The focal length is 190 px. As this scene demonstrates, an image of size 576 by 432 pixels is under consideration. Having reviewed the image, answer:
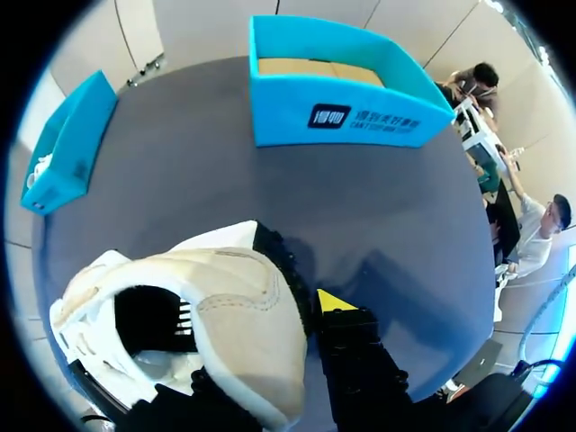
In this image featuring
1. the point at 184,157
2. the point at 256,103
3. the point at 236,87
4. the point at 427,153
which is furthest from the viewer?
the point at 427,153

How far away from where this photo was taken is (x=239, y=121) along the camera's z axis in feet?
0.964

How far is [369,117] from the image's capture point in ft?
0.812

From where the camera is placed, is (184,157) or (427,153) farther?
(427,153)

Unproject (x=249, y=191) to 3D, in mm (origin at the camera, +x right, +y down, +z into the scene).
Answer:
(-75, -45, 271)

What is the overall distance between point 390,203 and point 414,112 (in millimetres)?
169

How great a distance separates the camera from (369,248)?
286 millimetres

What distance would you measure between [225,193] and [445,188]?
0.477m

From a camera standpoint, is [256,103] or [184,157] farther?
[184,157]

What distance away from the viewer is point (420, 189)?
33.6 cm

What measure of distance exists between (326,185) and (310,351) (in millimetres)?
259

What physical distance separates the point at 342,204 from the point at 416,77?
0.372 meters

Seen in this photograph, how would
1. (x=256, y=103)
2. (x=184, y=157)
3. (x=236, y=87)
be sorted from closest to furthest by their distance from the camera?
(x=256, y=103)
(x=184, y=157)
(x=236, y=87)

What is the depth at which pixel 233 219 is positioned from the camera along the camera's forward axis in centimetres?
25.9

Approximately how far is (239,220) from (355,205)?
0.595 ft

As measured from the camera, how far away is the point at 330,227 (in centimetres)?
28.2

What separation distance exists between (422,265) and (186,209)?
41.8 cm

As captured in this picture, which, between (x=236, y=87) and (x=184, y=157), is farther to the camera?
(x=236, y=87)

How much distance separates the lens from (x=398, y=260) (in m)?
0.291

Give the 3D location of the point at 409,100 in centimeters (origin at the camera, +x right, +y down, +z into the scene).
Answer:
(16.0, -17.8, 20.2)

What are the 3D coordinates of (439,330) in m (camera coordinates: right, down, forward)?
(0.304, 0.239, 0.278)

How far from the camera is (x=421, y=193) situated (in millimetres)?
334

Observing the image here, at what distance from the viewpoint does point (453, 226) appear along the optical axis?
338 mm
